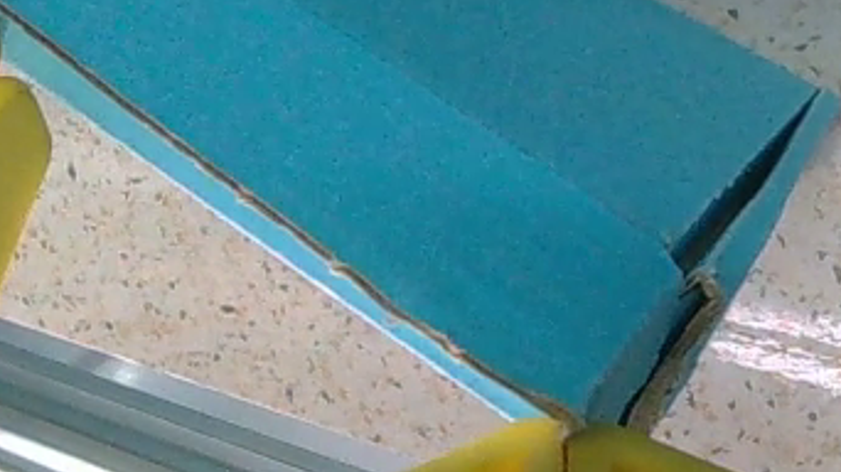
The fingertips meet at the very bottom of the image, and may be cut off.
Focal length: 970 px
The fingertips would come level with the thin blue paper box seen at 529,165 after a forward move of 26mm.
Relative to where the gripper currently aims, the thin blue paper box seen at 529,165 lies 4mm left and 19mm up.
